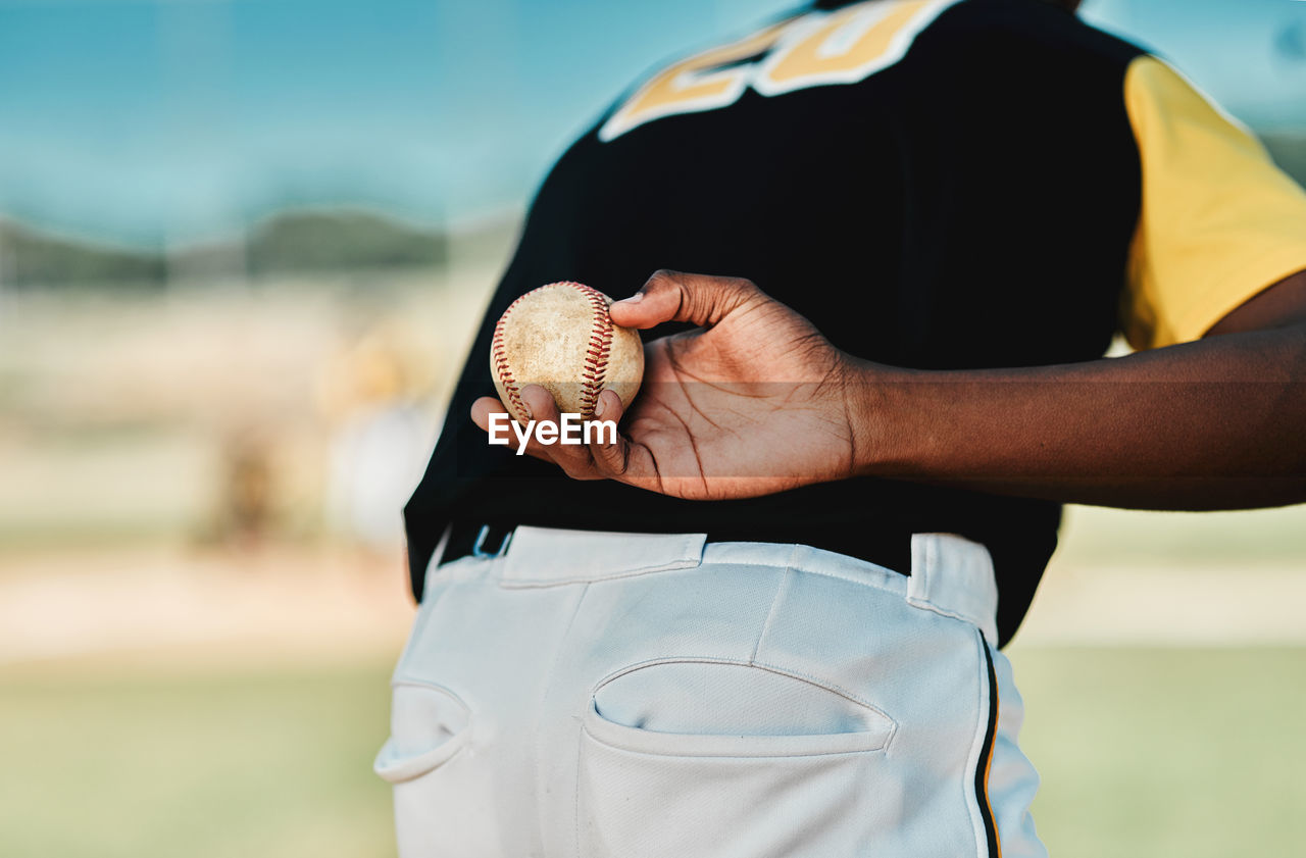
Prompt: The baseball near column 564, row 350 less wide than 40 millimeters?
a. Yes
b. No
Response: b

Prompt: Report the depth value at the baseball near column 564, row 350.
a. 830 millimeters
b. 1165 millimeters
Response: a

